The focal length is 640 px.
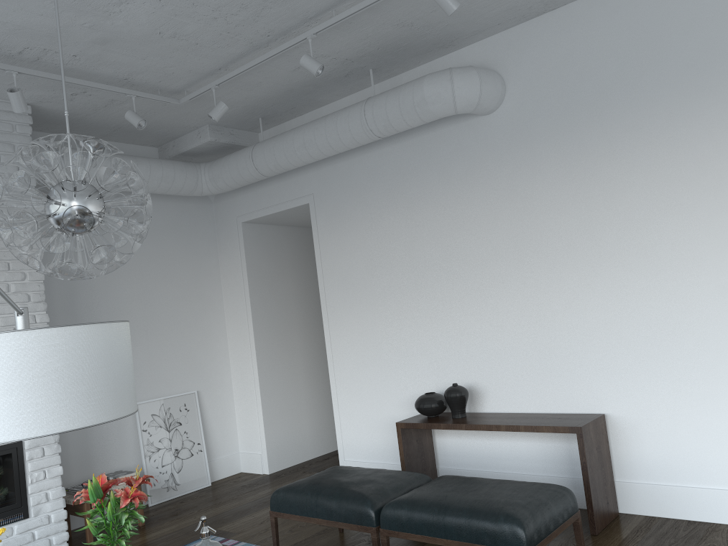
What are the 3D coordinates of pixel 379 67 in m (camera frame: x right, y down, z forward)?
(0.12, -1.54, 4.76)

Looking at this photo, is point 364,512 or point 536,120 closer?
point 364,512

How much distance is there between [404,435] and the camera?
4.54 m

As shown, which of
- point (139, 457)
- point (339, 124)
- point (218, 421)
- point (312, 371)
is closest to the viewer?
point (339, 124)

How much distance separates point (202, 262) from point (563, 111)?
3.75 meters

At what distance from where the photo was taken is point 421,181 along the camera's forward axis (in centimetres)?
485

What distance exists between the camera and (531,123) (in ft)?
14.0

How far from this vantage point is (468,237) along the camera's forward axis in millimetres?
4599

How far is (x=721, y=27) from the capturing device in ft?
11.6

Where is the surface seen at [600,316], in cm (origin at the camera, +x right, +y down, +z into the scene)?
(149, 27, 401)

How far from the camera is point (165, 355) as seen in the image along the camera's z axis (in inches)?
231

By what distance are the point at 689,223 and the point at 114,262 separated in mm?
3089

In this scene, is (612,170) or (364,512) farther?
(612,170)

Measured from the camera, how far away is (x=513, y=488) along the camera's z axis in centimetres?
315

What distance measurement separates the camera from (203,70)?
442 cm

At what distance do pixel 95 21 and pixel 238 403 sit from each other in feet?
12.7

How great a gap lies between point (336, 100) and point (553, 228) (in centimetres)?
222

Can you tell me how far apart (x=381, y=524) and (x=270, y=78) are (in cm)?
319

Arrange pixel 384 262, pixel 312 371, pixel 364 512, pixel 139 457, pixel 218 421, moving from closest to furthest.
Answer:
pixel 364 512 → pixel 384 262 → pixel 139 457 → pixel 218 421 → pixel 312 371

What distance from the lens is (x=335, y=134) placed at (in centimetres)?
483

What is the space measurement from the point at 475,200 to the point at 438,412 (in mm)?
1527

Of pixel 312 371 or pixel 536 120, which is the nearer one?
pixel 536 120

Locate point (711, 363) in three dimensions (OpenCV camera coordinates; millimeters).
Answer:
(1968, 515, 3612)
